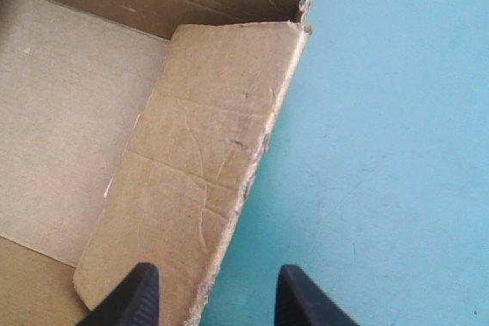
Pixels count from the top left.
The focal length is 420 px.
How far forward along the approach axis does the box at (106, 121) sit relative to the gripper's fingertips? Answer: 7.7 inches
How far do the fingertips need to slide left or right to match up with the box? Answer: left 3.0 inches
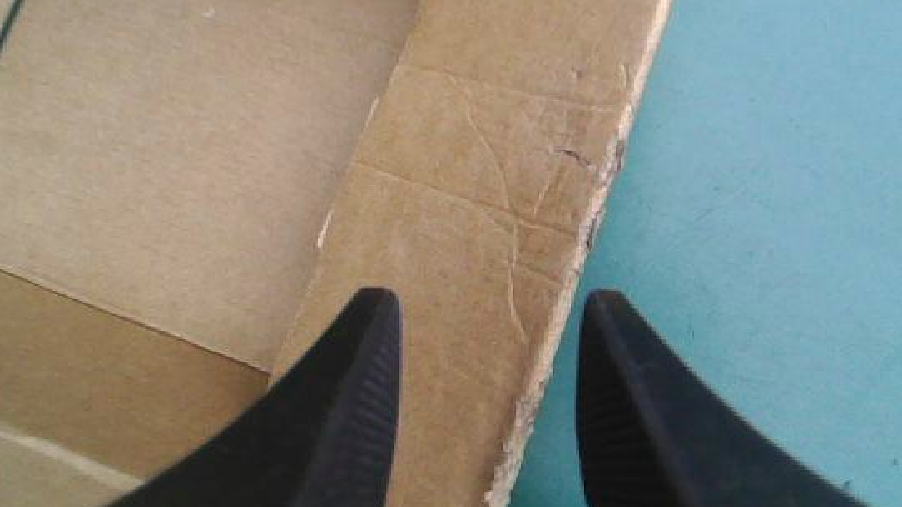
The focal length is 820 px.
How far forward along the approach axis does the box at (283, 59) sit relative to the gripper's fingertips? Answer: 9.1 inches
How far do the fingertips need to slide left or right to match up with the box? Answer: left 3.3 inches
